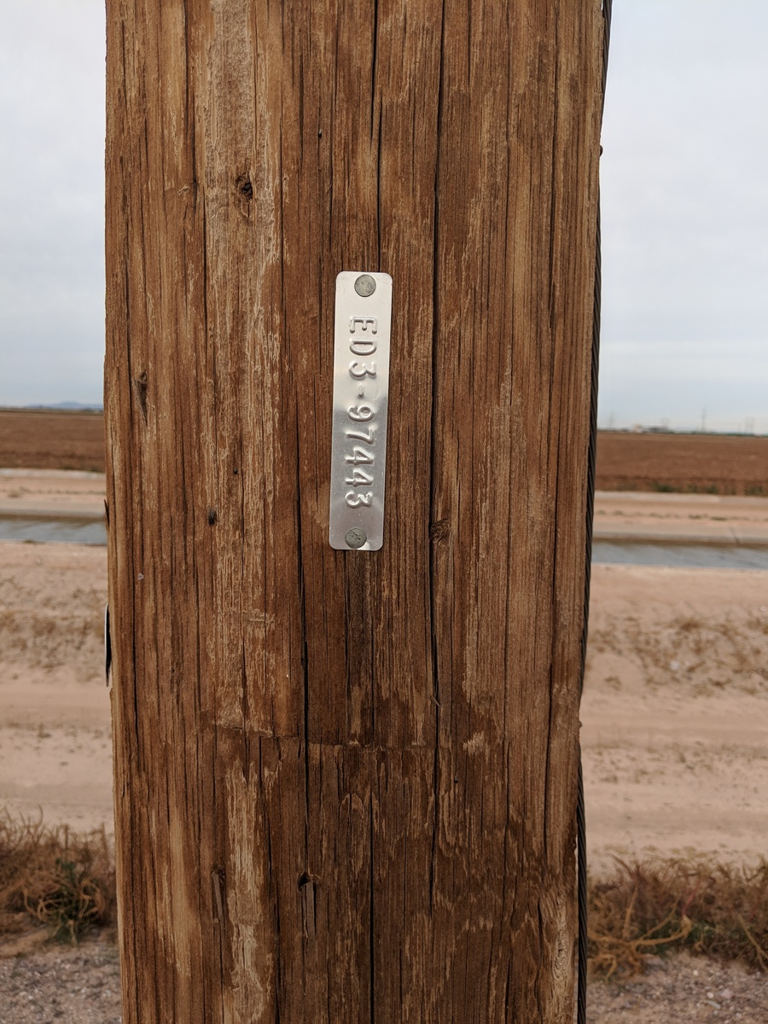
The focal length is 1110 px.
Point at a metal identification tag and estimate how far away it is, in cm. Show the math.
Pixel: (359, 410)
Endpoints: (355, 547), (363, 275)
Span in pixels = √((363 − 355)² + (547 − 275)²) = 272 px
Physical span ≈ 14.8 cm
Distance from the camera = focal length × physical span / span in pixels = 1110 × 14.8 / 272 = 60.4 cm
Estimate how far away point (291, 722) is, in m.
0.62
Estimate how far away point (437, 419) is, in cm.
60.4
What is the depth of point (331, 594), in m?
0.61
